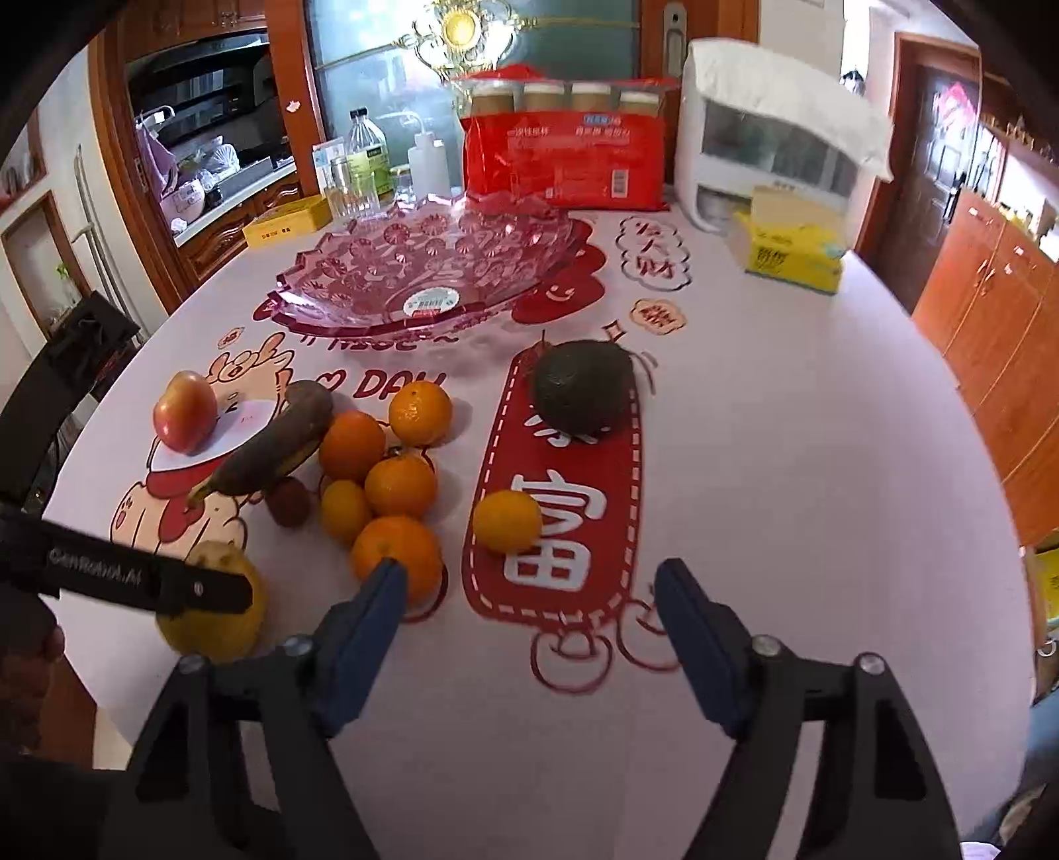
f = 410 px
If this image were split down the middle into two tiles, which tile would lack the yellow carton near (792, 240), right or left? left
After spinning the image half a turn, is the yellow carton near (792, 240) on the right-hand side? no
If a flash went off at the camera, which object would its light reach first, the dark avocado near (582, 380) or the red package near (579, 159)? the dark avocado
